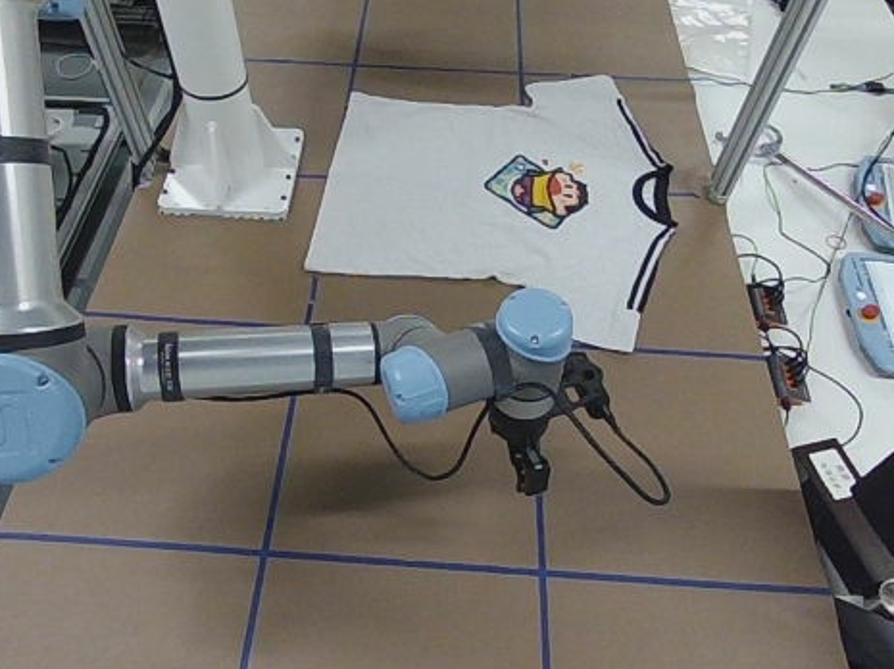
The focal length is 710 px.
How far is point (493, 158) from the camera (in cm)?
152.1
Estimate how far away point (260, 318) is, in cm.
127.5
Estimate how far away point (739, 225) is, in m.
1.553
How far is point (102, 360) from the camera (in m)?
0.720
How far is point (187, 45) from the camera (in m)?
1.191
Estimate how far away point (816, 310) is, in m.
1.418
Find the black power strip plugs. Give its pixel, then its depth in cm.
(789, 371), 129.2 cm
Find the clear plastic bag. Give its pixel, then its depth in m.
(721, 35), 1.971 m
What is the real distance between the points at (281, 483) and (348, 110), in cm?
92.5
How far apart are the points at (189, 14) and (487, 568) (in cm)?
97.8
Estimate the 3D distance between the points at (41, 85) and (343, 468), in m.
0.685
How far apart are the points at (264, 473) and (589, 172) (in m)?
0.926
